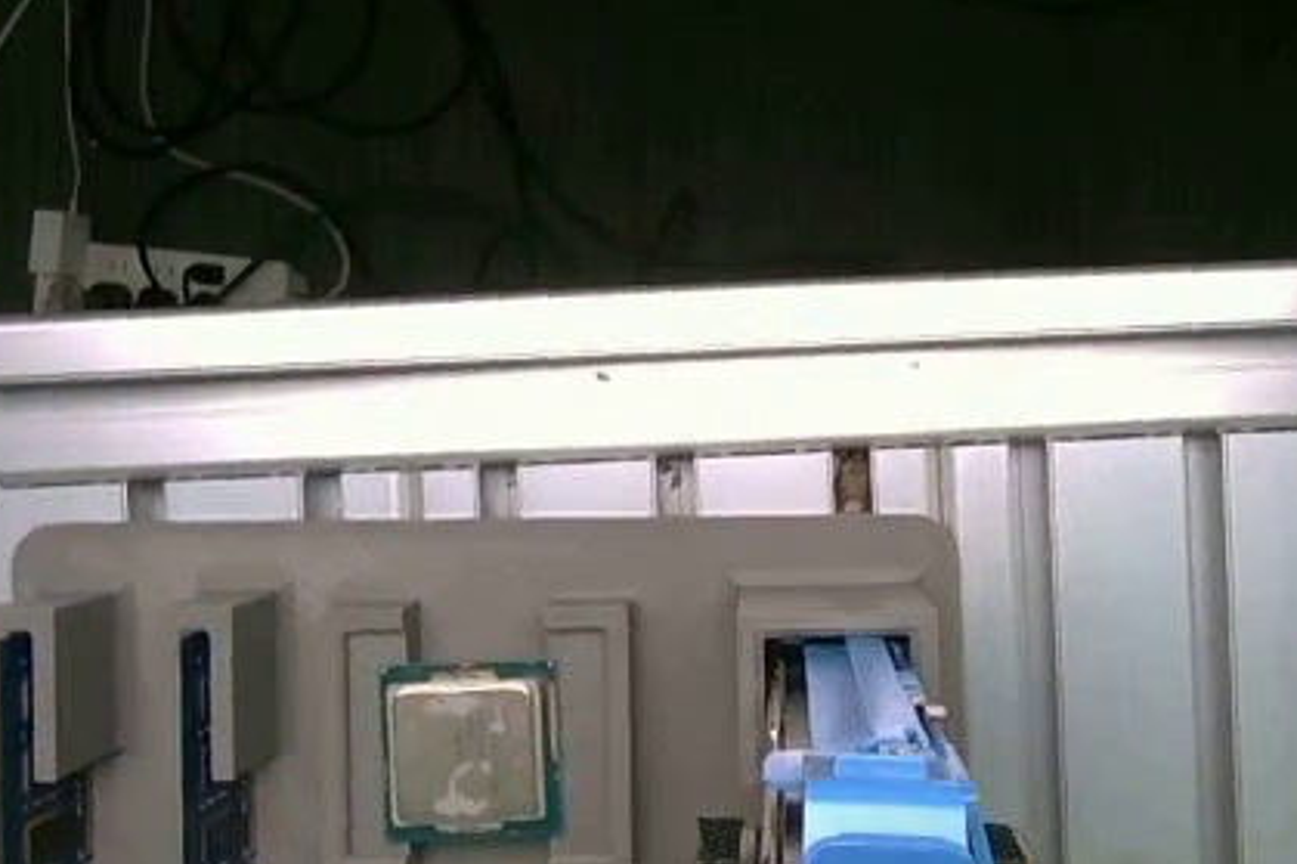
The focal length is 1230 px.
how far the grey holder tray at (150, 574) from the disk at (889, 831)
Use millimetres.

207 mm

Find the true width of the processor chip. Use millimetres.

36 mm

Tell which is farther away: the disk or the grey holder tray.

the grey holder tray

